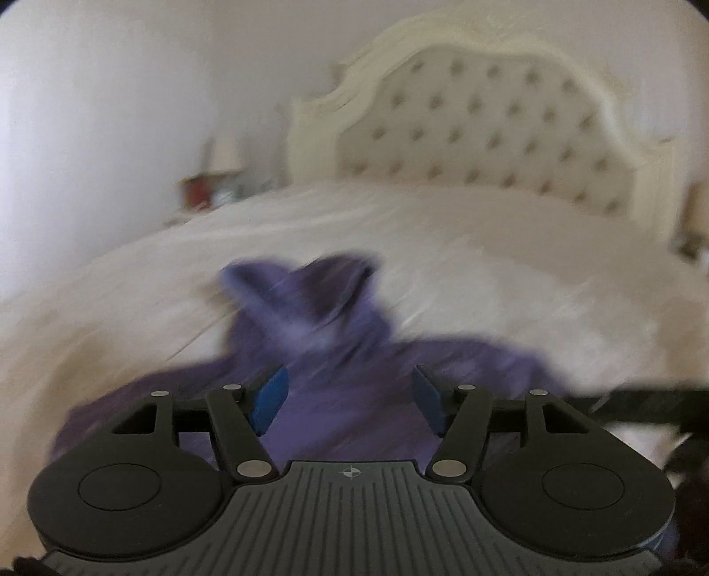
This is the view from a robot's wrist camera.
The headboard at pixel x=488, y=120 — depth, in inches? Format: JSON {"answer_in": 41.5}
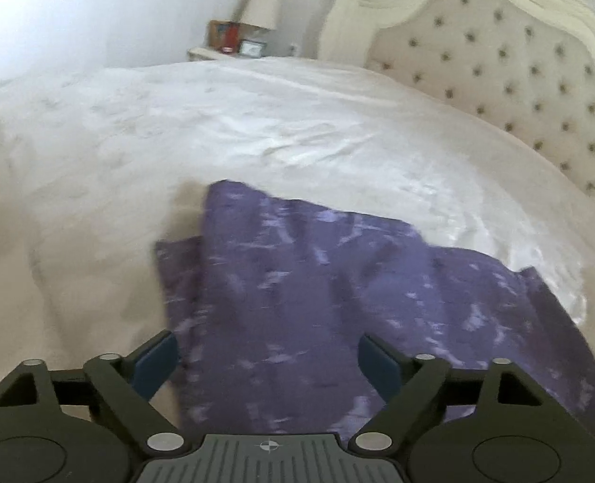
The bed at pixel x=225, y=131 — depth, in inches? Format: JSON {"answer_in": 19.5}
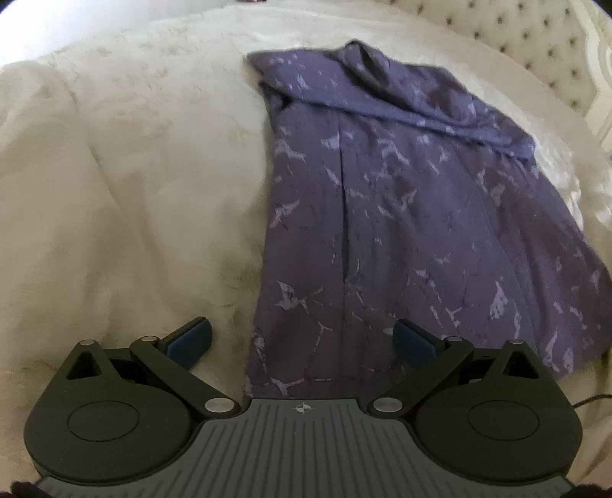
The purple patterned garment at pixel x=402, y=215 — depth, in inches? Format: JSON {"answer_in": 8.3}
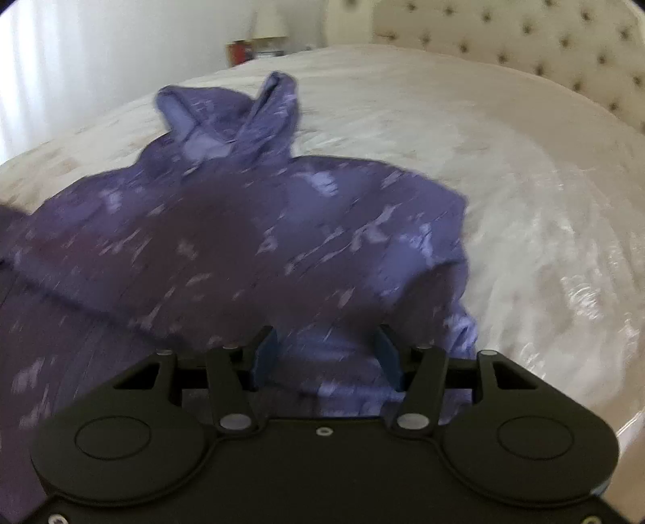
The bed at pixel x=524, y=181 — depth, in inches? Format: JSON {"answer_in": 11.0}
